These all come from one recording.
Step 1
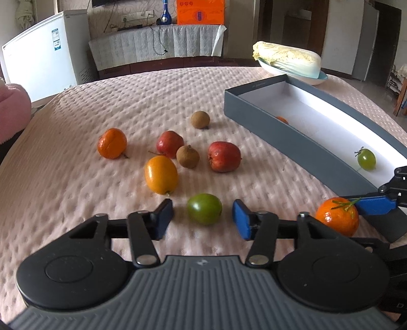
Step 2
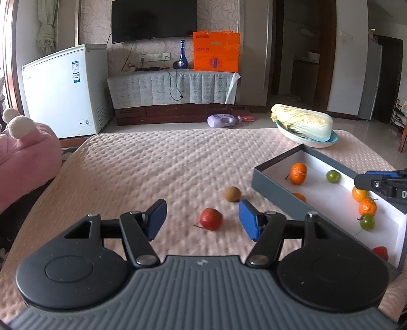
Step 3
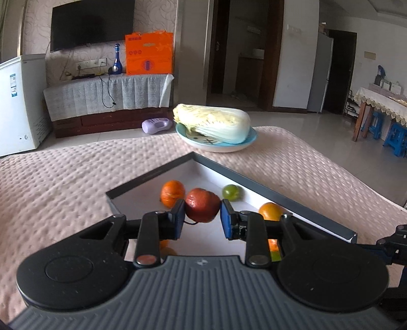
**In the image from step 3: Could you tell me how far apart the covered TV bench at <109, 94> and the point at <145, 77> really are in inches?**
Approx. 13.8 in

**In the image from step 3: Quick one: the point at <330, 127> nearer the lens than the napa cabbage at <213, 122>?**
No

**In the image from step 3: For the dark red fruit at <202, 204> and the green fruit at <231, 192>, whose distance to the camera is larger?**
The green fruit

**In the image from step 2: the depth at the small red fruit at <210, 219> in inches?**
Approx. 9.5 in

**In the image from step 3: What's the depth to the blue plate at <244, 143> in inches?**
Approx. 16.7 in

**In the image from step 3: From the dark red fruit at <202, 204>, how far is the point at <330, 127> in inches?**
Approx. 122.7 in

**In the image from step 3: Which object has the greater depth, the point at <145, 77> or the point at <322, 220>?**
The point at <145, 77>

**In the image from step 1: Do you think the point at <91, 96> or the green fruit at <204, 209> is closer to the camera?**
The green fruit at <204, 209>

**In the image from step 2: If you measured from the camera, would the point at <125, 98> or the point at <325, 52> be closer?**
The point at <125, 98>

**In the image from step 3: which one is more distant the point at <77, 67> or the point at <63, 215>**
The point at <77, 67>

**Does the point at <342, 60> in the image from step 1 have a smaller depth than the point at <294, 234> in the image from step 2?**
No

